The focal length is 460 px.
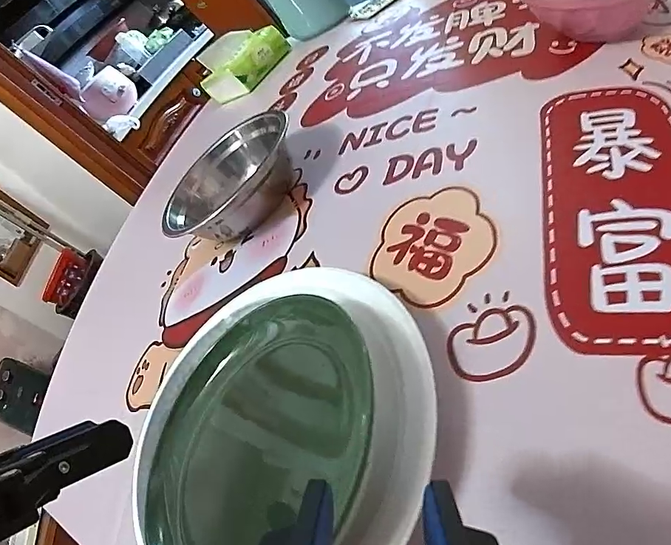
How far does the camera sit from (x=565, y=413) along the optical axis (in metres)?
0.165

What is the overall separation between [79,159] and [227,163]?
1.158 m

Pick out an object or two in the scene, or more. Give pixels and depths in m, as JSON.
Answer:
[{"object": "green plate", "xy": [257, 444], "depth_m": 0.227}]

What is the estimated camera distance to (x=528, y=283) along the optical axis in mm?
213

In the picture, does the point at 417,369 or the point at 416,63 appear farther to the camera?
the point at 416,63

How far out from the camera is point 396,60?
0.464 m

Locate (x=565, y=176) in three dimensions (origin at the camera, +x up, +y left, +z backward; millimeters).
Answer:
(63, -133, -240)

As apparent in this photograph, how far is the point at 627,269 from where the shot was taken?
185mm

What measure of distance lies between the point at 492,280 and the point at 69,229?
1.835 metres

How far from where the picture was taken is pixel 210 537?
207mm

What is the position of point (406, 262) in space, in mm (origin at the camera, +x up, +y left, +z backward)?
(6, -42, -270)

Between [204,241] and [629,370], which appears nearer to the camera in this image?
[629,370]

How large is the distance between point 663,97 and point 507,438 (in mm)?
256

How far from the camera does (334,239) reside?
0.323m

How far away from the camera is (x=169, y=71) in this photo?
1.625 metres

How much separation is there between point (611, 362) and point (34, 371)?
1.711 m

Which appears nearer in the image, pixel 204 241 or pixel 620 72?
pixel 620 72

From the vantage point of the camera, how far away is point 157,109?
1569 millimetres
